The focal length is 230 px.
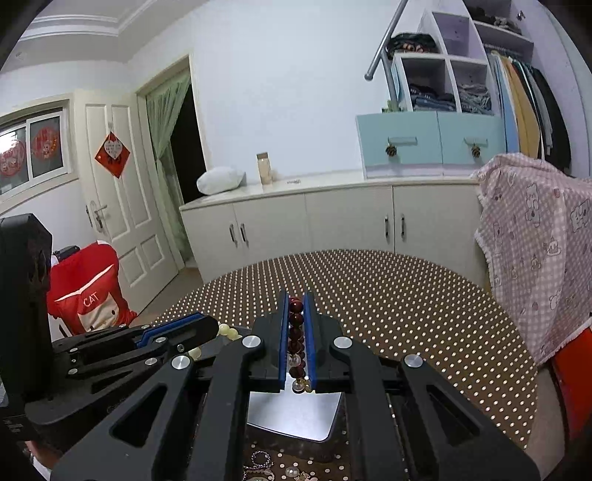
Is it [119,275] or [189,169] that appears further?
[189,169]

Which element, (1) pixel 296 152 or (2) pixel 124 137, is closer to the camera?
(1) pixel 296 152

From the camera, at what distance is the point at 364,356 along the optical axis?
67 mm

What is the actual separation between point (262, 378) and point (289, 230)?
99.6 cm

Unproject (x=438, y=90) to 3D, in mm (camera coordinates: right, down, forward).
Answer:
(744, -784, 819)

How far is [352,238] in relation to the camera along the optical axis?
3.182 ft

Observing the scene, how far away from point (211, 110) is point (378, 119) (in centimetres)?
119.4

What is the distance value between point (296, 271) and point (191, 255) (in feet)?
7.549

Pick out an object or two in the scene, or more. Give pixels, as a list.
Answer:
- dark red bead bracelet (295,333)

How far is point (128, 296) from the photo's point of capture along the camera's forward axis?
1.476 metres

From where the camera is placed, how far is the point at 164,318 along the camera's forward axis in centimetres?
34.9

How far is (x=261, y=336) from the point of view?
0.083 m

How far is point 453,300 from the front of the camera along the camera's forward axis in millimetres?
263

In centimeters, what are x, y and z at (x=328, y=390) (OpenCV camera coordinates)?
(1.1, 4.8, 6.2)

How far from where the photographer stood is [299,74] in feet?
3.683

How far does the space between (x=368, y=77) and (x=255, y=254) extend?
3.351ft

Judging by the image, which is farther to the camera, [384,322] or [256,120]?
[256,120]

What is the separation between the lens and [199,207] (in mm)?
1163
